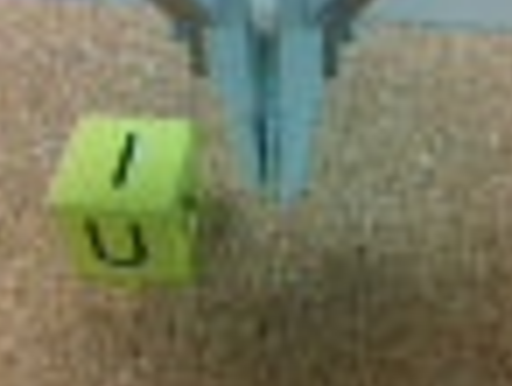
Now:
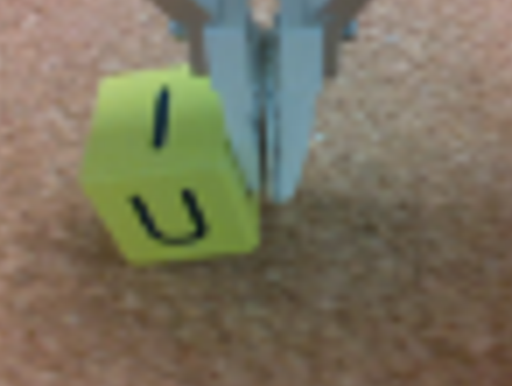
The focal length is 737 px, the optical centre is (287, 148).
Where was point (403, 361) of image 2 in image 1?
[62, 326]
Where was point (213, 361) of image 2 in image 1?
out of view
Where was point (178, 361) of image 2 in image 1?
out of view
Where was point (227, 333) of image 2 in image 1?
out of view
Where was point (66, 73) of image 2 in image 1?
out of view
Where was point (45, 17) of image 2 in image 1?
out of view
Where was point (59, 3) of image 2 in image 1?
out of view
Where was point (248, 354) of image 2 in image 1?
out of view
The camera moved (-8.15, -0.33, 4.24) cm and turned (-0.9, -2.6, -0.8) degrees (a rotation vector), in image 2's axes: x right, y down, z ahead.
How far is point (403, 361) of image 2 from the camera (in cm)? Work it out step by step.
Match in image 1: (62, 326)
Lens distortion: small
With the camera's turn undone = (62, 326) rotated by (0.9, 2.6, 0.8) degrees = (96, 309)
Parallax in x = 96 − 403 = -307 px
Pixels from centre = 96 − 287 = -191 px
Depth = (focal length × move right − pixels from centre × move ahead) ÷ parallax = (737 × (-8.15) − (-191) × 4.24) ÷ (-307) = (-6006.55 − (-809.84)) ÷ (-307) = -5196.71 ÷ (-307) = 16.9 cm
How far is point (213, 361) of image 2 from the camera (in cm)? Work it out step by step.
Match in image 1: out of view, so can't triangulate
Depth by eye ≈ 17.2 cm
